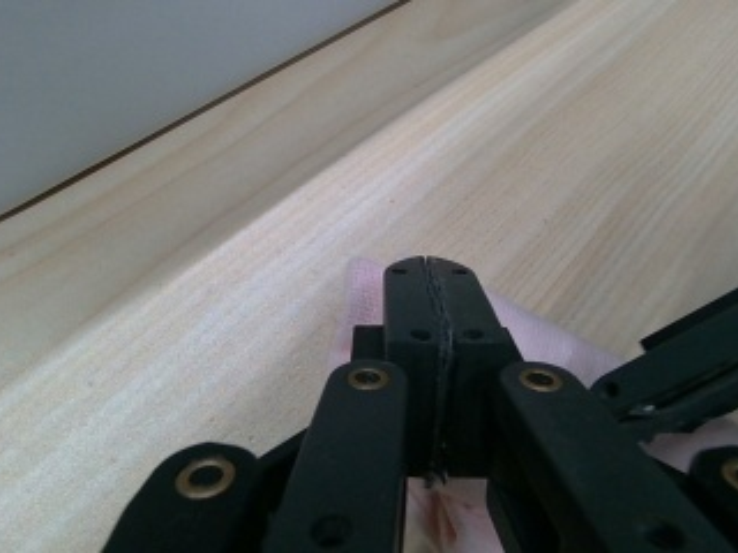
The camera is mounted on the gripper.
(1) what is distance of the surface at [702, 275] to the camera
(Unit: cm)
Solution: In this image, the depth of the surface at [702, 275] is roughly 14.9 cm.
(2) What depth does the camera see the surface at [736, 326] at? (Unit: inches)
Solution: The surface at [736, 326] sits 3.2 in from the camera.
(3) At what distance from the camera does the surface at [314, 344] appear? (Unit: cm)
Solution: Relative to the camera, the surface at [314, 344] sits at a depth of 12.7 cm.
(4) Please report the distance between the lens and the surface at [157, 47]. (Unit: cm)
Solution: The estimated depth of the surface at [157, 47] from the camera is 13.0 cm.
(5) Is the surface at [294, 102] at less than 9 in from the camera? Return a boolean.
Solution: True
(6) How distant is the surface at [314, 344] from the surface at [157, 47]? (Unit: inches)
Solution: The distance from the surface at [157, 47] to the surface at [314, 344] is 3.4 in.
